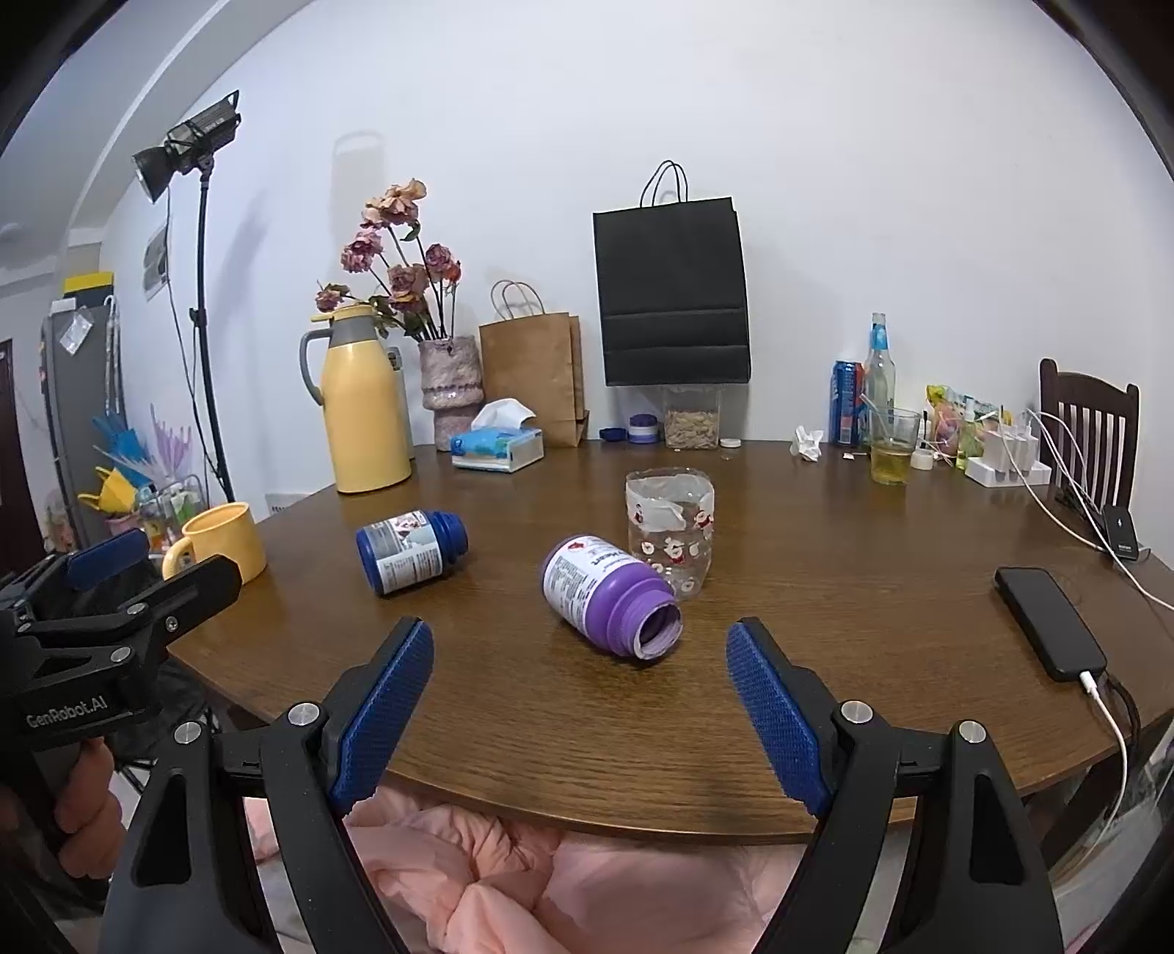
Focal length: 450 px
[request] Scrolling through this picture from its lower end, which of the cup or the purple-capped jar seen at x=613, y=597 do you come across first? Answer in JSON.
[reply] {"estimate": "the purple-capped jar"}
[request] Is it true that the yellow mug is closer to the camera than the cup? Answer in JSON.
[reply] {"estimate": "yes"}
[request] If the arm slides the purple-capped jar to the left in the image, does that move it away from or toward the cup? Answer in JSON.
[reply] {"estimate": "away from"}
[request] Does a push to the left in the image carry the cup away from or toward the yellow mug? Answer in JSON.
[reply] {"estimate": "toward"}
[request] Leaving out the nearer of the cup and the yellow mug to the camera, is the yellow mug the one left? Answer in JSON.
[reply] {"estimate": "no"}
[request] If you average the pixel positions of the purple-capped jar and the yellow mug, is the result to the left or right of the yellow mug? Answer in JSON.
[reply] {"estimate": "right"}
